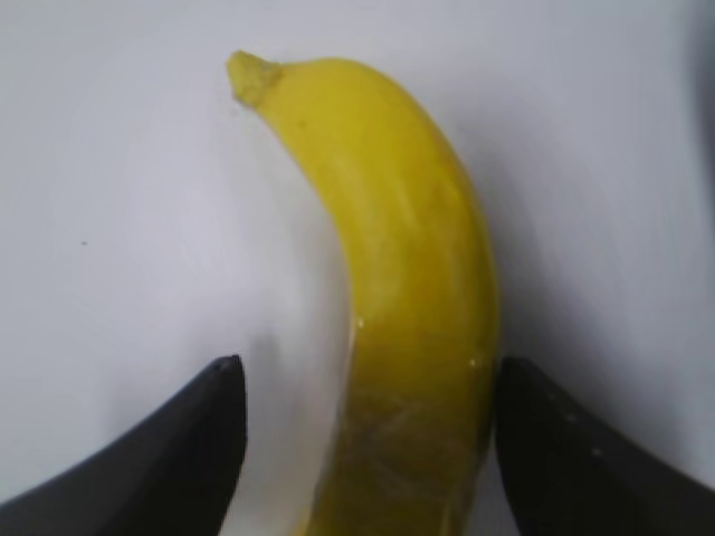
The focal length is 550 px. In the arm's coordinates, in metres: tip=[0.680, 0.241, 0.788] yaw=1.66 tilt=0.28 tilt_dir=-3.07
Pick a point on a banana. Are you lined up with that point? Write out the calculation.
Banana: at (407, 323)
Going straight down, the gripper lands at: (371, 400)
Offset right in the image ~ 0.007 m
Offset up in the image ~ 0.019 m
Image right, in the arm's axes = (cos(yaw), sin(yaw)) = (cos(1.66), sin(1.66)) = (-0.089, 0.996)
Image up, in the arm's axes = (-sin(yaw), cos(yaw)) = (-0.996, -0.089)
Move = offset right * image right + offset up * image up = 0.007 * (-0.089, 0.996) + 0.019 * (-0.996, -0.089) = (-0.020, 0.005) m
Target = tip + move = (0.680, 0.241) + (-0.020, 0.005) = (0.660, 0.246) m
Distance to move = sqrt((-0.020)**2 + 0.005**2) = 0.021 m
Lined up (within 0.02 m)? 0.021 >= 0.02, so no
